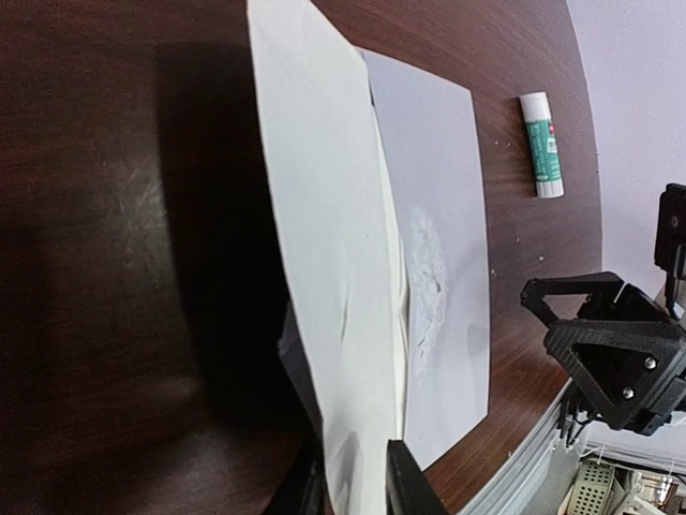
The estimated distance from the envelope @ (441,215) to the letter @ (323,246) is 8.6 centimeters.
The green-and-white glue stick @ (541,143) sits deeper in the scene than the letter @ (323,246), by 13.9 centimeters.
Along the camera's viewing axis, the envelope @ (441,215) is 18.0 centimeters out.
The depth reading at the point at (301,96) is 10.3 centimeters.
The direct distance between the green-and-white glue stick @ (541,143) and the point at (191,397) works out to 29.4 centimeters.
